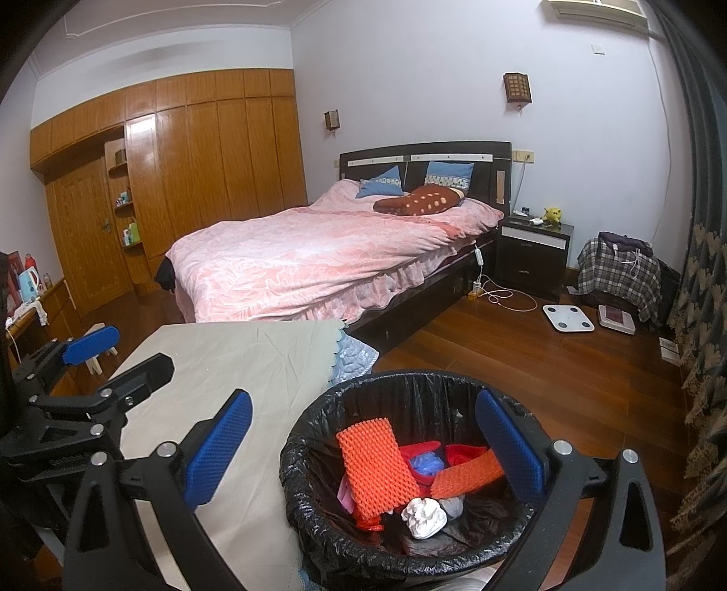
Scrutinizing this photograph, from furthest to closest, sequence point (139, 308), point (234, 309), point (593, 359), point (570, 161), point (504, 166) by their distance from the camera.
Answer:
1. point (139, 308)
2. point (504, 166)
3. point (570, 161)
4. point (593, 359)
5. point (234, 309)

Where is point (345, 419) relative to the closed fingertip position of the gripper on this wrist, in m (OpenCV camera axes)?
(-0.029, 0.132, 0.275)

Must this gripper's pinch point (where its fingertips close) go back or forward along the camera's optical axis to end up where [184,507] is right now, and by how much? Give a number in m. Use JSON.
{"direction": "back", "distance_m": 0.081}

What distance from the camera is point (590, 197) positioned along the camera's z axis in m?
1.339

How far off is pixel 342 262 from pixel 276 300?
0.309 meters

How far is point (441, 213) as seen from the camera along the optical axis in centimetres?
164.6

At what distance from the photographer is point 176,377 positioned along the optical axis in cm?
48.5

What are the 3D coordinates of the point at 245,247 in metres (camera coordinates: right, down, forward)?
(-0.580, -0.306, 1.263)

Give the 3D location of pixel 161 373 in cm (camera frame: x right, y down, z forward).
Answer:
(-11.2, 3.5, 12.2)

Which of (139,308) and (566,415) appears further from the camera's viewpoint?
(139,308)

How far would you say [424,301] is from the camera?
4.584ft

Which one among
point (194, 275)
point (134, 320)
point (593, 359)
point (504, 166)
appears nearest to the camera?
point (194, 275)

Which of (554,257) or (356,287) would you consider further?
(554,257)

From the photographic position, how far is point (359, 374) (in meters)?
0.669

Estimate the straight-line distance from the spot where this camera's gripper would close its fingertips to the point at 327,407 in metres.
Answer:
0.284

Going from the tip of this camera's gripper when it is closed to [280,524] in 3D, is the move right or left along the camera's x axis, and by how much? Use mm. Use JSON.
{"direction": "left", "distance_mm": 97}

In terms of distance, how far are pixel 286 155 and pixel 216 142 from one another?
1.024m

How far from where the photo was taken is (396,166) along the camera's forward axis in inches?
94.96

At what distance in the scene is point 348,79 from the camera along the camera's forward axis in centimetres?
235.5

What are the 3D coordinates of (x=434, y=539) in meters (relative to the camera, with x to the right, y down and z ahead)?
(0.093, 0.304, 0.267)

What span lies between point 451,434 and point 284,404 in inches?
11.02

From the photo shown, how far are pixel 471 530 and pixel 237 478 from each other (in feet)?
1.014

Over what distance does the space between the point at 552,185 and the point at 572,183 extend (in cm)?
16.5

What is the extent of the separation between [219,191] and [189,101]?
4.235 feet

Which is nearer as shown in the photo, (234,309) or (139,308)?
(234,309)

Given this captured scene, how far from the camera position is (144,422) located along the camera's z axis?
369 millimetres

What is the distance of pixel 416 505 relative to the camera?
12.58 inches
